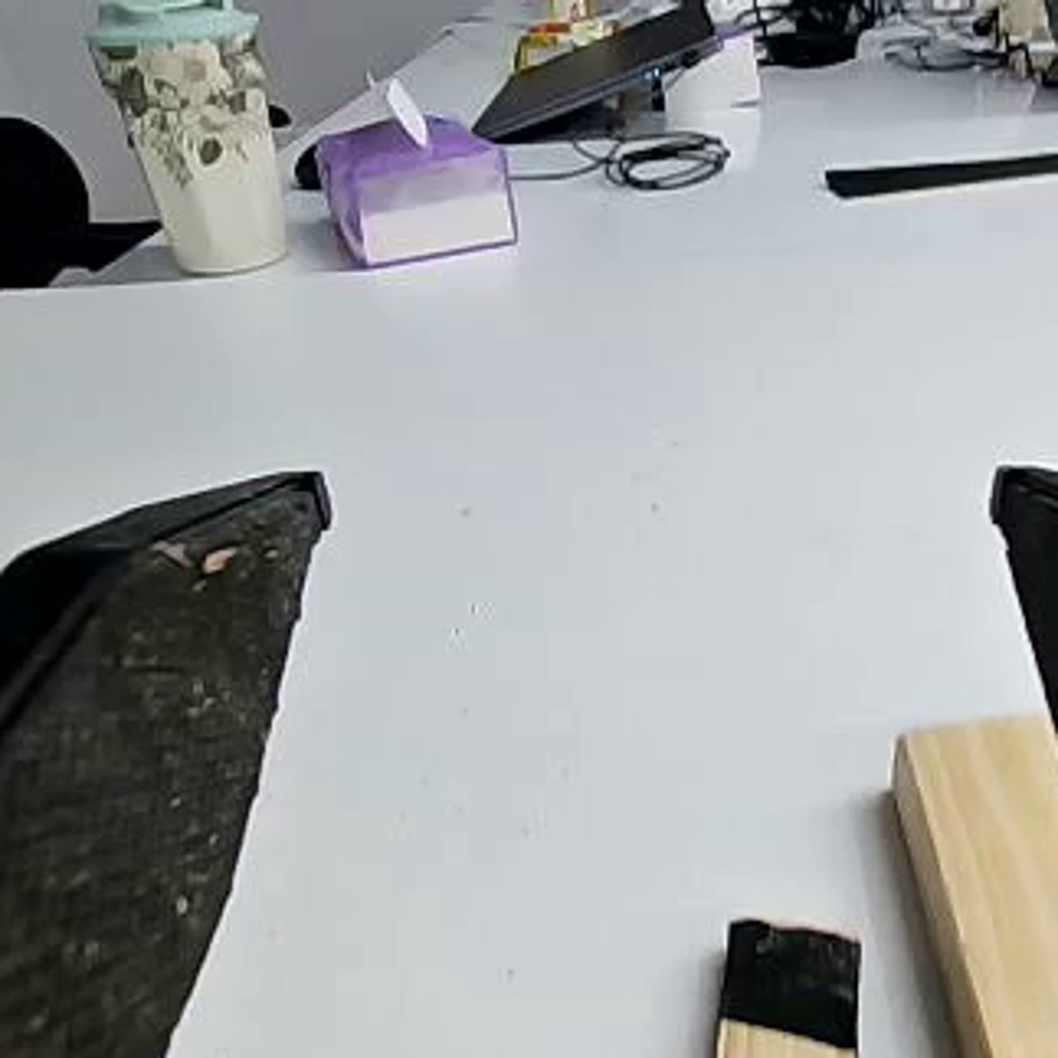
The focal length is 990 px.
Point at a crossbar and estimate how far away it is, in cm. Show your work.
Position in the image: (784, 1036)
Edges: (717, 1036), (855, 1038)
Apparent size = sqrt((855 - 717)**2 + (1038 - 1036)**2) = 138 px
Real size ~ 2.4 cm
Depth = focal length * real size / apparent size = 990 * 2.4 / 138 = 17.2 cm
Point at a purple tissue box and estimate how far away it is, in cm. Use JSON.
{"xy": [414, 188], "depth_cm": 54.8}
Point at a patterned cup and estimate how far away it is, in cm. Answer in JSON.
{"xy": [191, 122], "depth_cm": 50.9}
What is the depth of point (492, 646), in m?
0.280
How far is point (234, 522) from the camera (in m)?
0.080
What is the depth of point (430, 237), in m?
0.561
